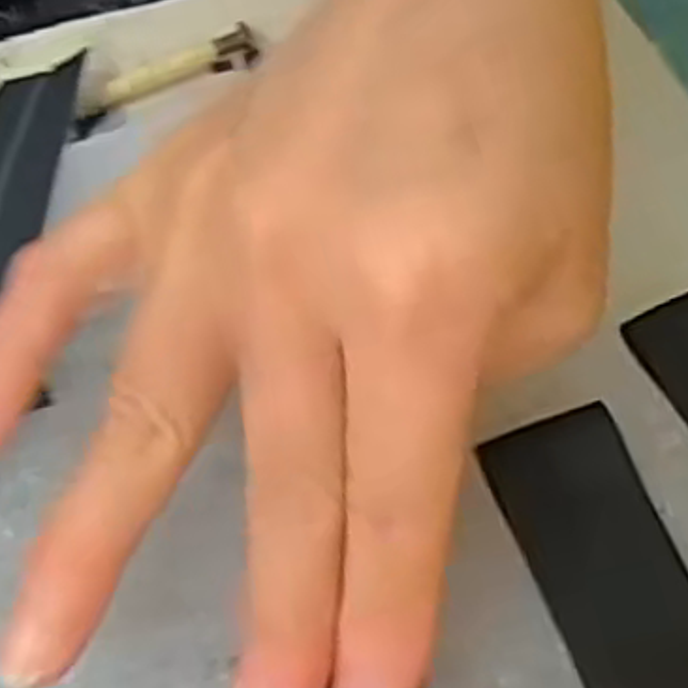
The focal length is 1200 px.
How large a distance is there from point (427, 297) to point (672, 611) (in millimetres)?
81

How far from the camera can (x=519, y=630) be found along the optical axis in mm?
223

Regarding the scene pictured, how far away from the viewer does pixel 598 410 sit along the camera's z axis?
0.24m

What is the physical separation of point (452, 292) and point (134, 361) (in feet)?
0.18

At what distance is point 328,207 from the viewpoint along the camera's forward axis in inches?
7.30

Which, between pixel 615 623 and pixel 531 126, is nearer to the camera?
pixel 531 126

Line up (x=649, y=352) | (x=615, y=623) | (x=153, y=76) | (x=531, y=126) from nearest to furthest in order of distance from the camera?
(x=531, y=126), (x=615, y=623), (x=649, y=352), (x=153, y=76)

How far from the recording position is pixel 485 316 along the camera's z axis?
0.18 metres

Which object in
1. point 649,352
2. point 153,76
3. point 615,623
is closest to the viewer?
point 615,623

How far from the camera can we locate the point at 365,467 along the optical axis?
0.637 ft

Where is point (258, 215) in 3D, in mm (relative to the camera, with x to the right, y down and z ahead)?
(-14, -21, 189)

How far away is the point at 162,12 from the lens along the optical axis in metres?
0.32

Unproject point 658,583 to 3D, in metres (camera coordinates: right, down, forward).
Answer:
(0.055, 0.042, 0.224)

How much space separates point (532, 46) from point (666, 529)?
9.2 centimetres

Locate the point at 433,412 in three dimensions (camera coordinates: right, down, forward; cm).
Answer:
(1.3, 1.0, 18.5)

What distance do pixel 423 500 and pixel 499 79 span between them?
0.07 m

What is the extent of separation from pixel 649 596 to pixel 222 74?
16.4 cm

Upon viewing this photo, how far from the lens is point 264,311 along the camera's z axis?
189mm

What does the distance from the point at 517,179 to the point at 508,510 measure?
6.8cm

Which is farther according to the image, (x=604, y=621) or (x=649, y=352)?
(x=649, y=352)

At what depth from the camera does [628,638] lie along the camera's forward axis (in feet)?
0.73

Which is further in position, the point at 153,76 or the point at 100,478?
the point at 153,76

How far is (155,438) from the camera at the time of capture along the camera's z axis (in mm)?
201
